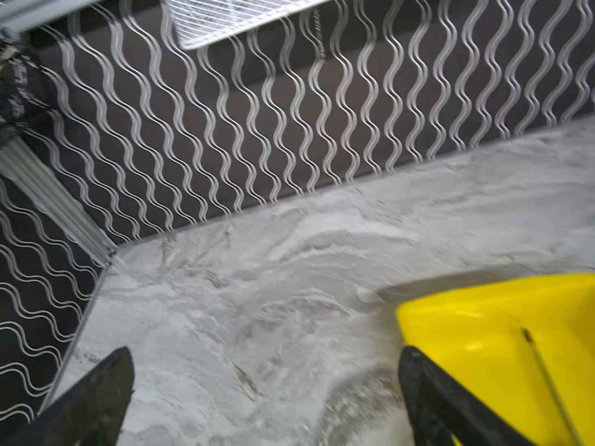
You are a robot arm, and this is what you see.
Determine whether the surface at x=373, y=433 is positioned farther from the camera than the surface at x=355, y=249. Reply YES or NO.
NO
Which is at less depth: the surface at x=152, y=407 or the surface at x=182, y=320?
Should be the surface at x=152, y=407.
Is the surface at x=201, y=377 at less than 20 cm from the camera? Reply YES or NO.
NO
Depth to the surface at x=558, y=310, please. [centimetres]
Approximately 29.6 cm.
How much distance lies between the surface at x=355, y=249 and the surface at x=201, y=377, point to point? [centimetres]
roughly 27.6 cm
